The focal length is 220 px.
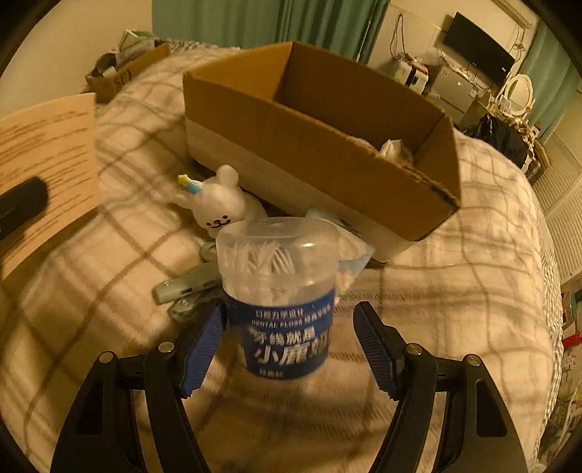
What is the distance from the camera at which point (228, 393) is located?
110mm

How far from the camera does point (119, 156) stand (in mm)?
148

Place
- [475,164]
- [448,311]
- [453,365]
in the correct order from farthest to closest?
[475,164] > [448,311] > [453,365]

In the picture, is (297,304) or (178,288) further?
(178,288)

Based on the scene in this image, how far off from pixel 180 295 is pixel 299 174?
0.107m

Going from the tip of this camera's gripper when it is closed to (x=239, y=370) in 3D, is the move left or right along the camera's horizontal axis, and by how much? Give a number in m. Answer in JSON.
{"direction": "left", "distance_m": 0.033}

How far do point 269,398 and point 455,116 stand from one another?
2.203m

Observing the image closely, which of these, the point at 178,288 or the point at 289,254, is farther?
the point at 178,288

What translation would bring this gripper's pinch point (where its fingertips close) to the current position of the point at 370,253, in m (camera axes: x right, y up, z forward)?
(0.052, 0.030, 0.015)

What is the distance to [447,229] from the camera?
206 mm

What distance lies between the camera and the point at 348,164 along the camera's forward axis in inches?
4.82

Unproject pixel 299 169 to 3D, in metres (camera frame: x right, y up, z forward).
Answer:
(0.005, 0.049, 0.141)

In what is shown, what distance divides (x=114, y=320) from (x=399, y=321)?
0.600 feet

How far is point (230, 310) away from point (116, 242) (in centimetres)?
9.4

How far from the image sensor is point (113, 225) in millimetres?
120

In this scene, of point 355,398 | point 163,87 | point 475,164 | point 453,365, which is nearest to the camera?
point 453,365

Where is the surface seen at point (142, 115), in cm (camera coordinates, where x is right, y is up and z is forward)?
(-17.1, 14.7, 18.4)

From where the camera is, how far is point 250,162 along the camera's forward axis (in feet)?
0.514

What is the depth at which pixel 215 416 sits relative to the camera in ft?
0.317

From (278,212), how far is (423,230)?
116 mm

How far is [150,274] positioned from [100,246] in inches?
1.63

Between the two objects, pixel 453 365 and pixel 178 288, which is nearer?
pixel 453 365

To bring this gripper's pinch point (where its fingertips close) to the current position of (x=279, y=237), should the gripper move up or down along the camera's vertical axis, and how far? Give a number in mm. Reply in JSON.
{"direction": "up", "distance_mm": 39}

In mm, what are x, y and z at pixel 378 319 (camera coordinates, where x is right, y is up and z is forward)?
(39, -34, 92)

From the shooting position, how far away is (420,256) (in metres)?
0.191

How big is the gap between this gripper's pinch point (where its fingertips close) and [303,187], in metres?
0.080

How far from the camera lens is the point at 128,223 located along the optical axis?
0.130 m
